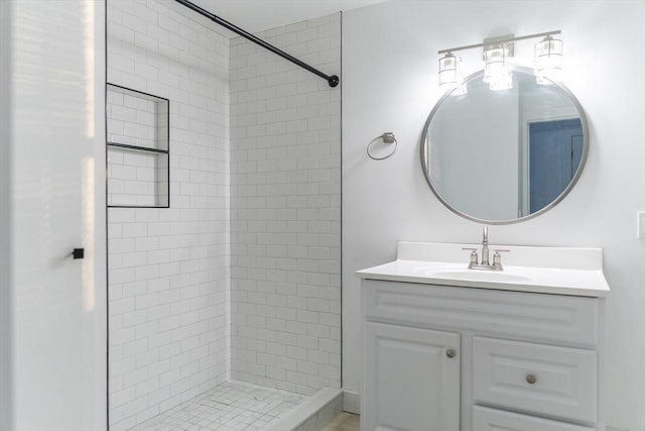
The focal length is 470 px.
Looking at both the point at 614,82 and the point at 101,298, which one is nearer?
the point at 101,298

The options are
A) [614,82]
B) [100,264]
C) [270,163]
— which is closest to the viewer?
[100,264]

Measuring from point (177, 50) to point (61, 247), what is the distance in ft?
6.28

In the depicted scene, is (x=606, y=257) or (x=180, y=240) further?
(x=180, y=240)

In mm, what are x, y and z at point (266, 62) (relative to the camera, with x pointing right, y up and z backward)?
(-347, 951, -2941)

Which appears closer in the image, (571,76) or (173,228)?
(571,76)

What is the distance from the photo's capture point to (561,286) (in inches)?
64.8

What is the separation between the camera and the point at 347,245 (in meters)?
2.70

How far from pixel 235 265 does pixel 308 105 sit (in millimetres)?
1125

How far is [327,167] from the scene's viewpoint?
2754 millimetres

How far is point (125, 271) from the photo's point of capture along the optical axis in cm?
244

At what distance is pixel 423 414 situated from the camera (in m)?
1.89

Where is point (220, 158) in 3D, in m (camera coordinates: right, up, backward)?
(-0.65, 0.36, -3.02)

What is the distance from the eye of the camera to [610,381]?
82.0 inches

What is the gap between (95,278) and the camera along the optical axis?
3.91 ft

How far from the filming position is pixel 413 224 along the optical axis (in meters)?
2.48

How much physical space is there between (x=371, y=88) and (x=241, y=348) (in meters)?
1.80

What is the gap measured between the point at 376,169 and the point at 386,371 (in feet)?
3.60

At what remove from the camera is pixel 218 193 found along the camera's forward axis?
3.01 meters

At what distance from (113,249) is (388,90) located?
64.9 inches

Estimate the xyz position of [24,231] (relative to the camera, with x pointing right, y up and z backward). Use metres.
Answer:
(-0.68, -0.04, -1.09)

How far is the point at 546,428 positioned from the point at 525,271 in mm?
678

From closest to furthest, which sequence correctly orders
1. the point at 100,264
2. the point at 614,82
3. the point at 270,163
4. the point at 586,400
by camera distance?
the point at 100,264, the point at 586,400, the point at 614,82, the point at 270,163
